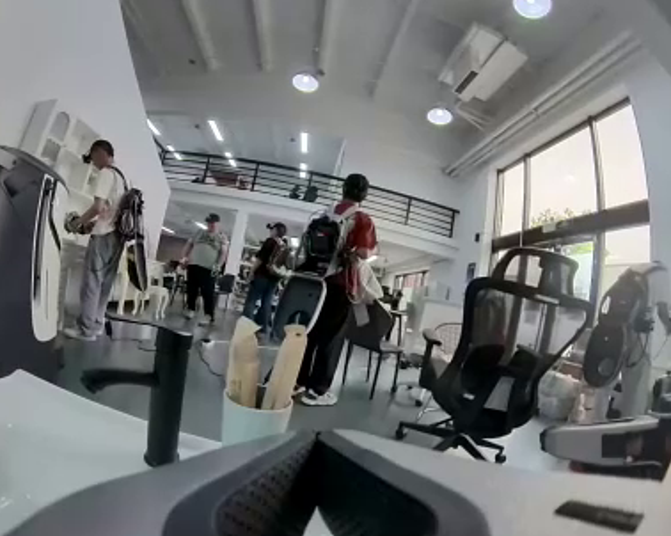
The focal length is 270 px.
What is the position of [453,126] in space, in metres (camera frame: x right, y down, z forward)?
(3.095, -3.742, 6.487)

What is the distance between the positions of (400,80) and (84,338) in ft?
24.019

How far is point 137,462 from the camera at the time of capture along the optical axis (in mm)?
228

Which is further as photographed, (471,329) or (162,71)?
(162,71)

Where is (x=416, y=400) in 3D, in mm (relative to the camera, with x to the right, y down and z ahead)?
(719, 1134, 2108)

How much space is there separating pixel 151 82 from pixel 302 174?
473.9 cm

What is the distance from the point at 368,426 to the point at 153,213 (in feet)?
13.222

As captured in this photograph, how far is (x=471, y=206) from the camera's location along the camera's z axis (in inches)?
254.97

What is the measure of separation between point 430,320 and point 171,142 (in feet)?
27.784

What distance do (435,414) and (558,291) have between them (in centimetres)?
145.1

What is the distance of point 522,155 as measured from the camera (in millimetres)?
5130

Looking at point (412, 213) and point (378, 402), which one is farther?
point (412, 213)

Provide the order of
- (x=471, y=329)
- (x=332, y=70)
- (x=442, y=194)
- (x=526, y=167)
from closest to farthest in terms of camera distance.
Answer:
(x=471, y=329) → (x=526, y=167) → (x=332, y=70) → (x=442, y=194)

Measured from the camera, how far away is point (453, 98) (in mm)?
5464

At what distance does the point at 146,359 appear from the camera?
5.407 feet

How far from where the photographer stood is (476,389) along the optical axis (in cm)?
99.4

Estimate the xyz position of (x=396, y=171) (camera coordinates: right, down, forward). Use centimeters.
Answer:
(159.7, -253.5, 683.9)

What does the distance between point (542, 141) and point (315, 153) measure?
553.5 centimetres

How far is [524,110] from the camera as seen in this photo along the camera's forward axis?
165.58 inches

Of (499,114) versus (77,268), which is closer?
(77,268)

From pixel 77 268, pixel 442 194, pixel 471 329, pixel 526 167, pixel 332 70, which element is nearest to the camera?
pixel 471 329

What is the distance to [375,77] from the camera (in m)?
5.813

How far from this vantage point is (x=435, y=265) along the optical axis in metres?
7.144
